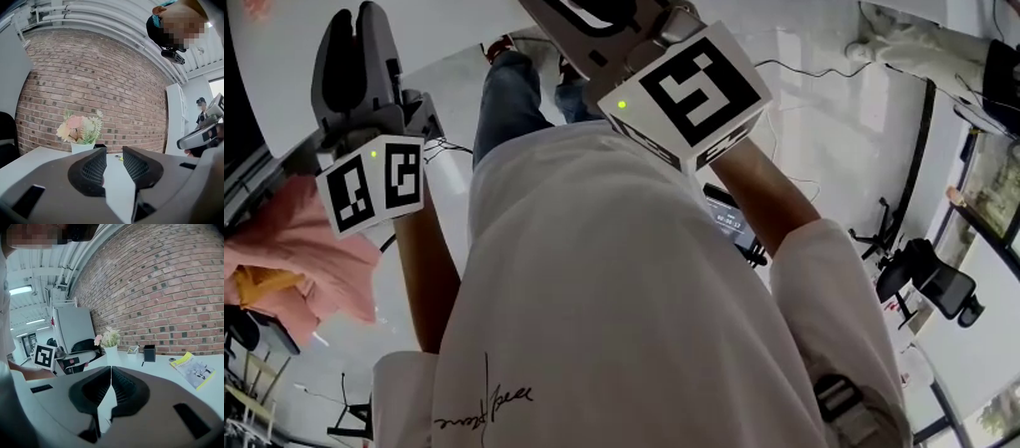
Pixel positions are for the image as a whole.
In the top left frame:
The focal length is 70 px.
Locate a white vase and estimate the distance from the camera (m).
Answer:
(81, 147), 0.162 m

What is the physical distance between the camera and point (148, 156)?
0.207 feet

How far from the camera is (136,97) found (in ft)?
2.68

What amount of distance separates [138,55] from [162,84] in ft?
2.65

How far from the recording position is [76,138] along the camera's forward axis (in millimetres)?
161

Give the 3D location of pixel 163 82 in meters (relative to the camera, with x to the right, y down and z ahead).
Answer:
(1.172, -0.690, 1.211)

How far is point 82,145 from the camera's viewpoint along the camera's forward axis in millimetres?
162

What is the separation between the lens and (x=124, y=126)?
70.7 centimetres

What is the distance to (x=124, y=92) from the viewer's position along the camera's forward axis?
75.3 centimetres

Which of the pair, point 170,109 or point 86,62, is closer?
point 86,62

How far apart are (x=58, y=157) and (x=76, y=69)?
804 millimetres

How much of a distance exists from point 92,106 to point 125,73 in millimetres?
619

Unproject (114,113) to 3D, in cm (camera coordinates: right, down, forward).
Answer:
(2.5, 1.1, 67.8)

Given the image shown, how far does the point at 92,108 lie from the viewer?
602 mm

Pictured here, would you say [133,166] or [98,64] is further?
[98,64]

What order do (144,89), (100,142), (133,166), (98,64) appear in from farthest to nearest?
(144,89)
(98,64)
(100,142)
(133,166)

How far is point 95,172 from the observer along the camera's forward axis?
0.07 m

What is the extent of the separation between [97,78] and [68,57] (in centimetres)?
45.0
